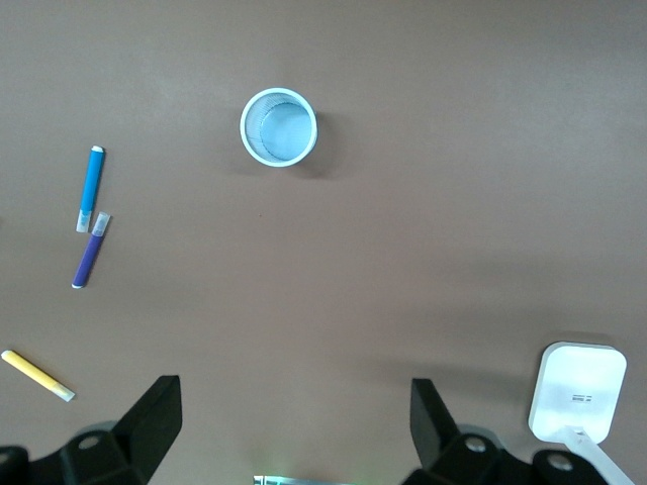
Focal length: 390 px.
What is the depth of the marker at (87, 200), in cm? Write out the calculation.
Actual size ≈ 13.3 cm
Opposite edges: (82, 231), (98, 147)
Apparent size = √((98 − 82)² + (231 − 147)²) = 86 px
Depth = focal length × actual size ÷ apparent size = 390 × 13.3 ÷ 86 = 60.3 cm
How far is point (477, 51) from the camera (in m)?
0.520
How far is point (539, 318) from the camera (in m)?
0.595
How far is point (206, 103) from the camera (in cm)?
55.3
